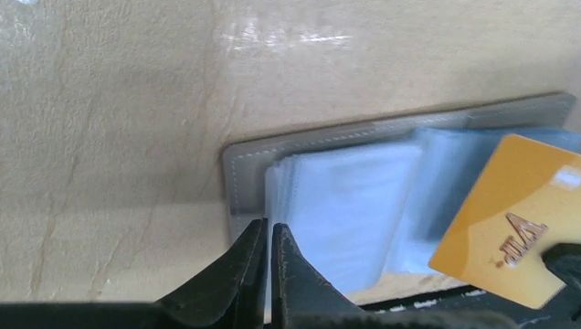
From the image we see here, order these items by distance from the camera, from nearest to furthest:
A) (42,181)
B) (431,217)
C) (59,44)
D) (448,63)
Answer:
(59,44)
(42,181)
(448,63)
(431,217)

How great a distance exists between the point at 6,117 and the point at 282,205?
0.094m

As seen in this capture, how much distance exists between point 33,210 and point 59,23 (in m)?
0.067

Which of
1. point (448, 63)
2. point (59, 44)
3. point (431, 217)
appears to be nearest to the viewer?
point (59, 44)

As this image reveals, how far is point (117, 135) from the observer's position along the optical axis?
0.407 ft

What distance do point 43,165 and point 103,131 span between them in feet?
0.074

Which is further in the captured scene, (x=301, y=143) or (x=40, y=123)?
(x=301, y=143)

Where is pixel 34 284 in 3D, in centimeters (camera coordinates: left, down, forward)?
(10.1, 4.7, 15.3)

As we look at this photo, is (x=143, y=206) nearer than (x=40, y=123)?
No

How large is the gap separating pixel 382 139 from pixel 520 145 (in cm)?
5.1

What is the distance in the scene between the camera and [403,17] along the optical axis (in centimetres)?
12.9

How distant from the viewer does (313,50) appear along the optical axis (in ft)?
0.416

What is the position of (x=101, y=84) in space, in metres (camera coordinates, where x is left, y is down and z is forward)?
(0.054, -0.023, 0.113)

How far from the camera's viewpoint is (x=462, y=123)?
165mm

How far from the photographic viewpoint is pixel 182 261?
0.171 metres

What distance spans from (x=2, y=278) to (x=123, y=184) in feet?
0.204

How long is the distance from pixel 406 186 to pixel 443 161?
0.063 feet

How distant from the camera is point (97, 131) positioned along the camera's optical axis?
0.121 meters

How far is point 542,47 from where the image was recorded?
157 millimetres

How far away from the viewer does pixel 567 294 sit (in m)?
0.342

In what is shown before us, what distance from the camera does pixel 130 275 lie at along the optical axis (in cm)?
16.6

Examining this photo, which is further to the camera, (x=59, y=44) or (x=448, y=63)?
(x=448, y=63)

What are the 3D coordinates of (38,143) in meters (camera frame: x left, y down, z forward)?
(0.076, -0.006, 0.118)
